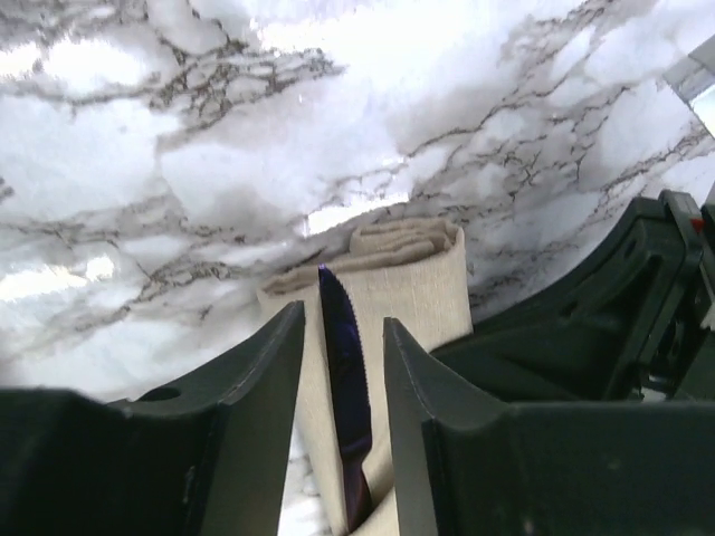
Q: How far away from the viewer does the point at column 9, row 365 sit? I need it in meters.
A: 0.168 m
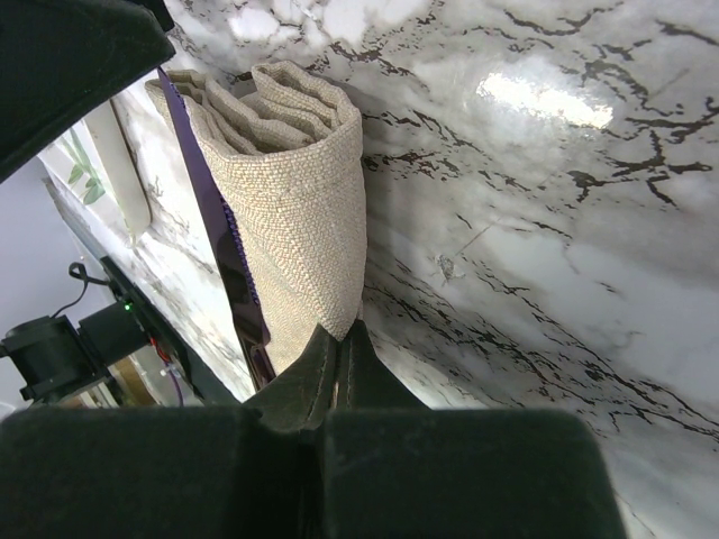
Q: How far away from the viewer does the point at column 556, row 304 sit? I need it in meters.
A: 0.095 m
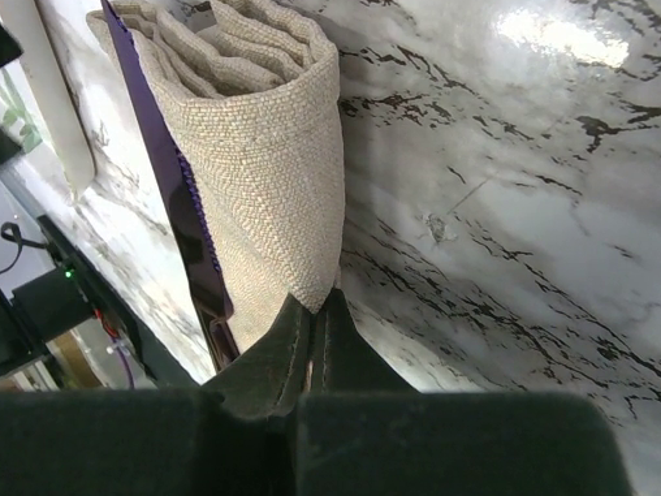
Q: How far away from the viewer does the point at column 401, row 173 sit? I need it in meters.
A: 0.113 m
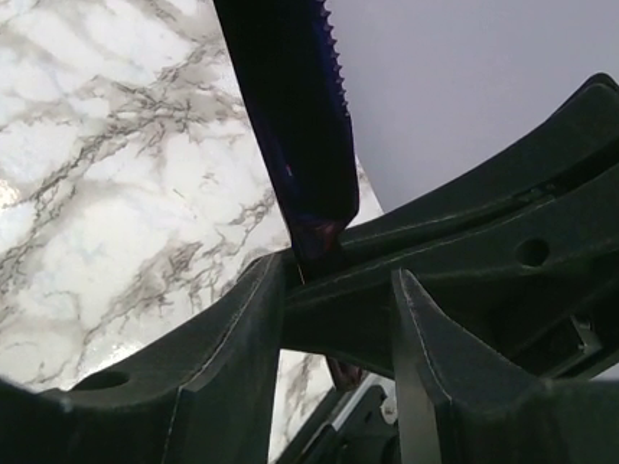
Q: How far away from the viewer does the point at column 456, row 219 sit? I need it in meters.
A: 0.158 m
